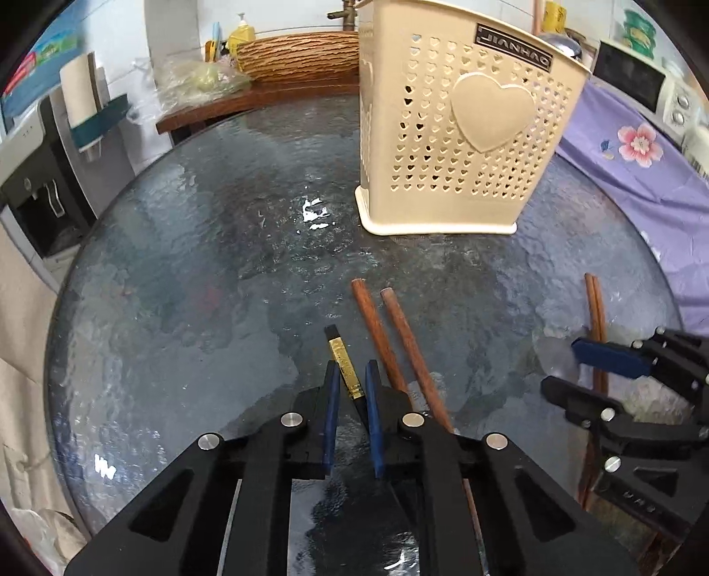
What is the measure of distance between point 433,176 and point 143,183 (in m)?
0.343

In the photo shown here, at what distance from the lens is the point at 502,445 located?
0.061 meters

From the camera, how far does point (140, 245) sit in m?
0.183

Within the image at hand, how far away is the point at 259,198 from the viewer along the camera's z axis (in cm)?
21.3

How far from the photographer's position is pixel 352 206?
0.679 ft

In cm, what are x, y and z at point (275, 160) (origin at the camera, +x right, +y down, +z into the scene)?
(-8.3, -14.7, 25.5)

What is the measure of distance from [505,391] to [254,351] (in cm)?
13.8

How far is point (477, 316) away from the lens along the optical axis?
0.501 feet

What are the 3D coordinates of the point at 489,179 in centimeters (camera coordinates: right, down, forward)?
(8.9, -7.9, 15.2)

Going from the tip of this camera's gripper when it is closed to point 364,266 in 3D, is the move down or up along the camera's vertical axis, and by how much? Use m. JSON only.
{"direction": "up", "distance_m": 0.055}

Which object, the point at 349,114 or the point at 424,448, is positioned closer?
the point at 424,448

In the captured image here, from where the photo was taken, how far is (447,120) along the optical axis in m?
0.116

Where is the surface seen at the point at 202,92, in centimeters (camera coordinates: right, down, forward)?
(-39.2, -53.2, 46.8)

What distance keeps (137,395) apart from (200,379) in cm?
4.8

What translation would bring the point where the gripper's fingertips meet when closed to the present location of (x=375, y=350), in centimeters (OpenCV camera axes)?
(1.1, -0.8, 0.9)

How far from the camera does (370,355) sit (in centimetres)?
13.8

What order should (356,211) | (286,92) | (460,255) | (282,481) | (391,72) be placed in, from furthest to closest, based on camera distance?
(286,92)
(356,211)
(460,255)
(391,72)
(282,481)

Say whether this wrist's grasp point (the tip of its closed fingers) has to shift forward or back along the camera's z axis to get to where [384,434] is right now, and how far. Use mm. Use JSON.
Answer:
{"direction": "back", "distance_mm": 56}

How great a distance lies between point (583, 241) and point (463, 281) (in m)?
0.185

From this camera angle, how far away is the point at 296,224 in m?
0.193

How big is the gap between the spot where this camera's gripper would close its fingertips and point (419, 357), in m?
0.035

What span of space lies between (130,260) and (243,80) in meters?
0.629

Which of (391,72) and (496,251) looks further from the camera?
(496,251)

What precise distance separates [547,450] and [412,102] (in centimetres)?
19.7

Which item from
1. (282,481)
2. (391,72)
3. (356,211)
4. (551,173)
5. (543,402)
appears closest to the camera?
(282,481)

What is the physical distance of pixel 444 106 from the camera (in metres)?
0.110

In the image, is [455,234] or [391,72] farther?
[455,234]
